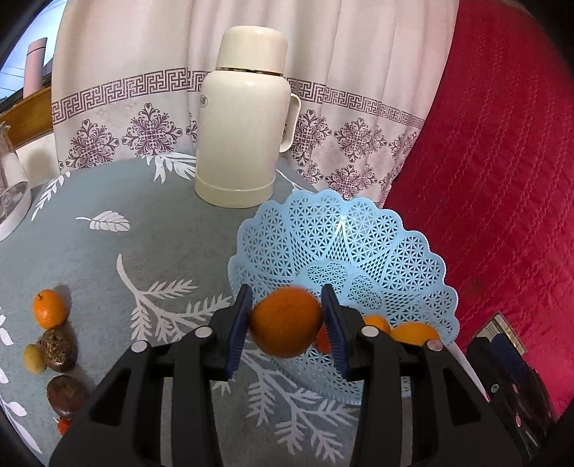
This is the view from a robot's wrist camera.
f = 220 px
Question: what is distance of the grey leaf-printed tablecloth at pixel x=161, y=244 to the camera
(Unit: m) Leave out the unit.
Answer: 0.217

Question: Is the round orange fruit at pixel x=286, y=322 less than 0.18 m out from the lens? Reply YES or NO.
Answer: YES

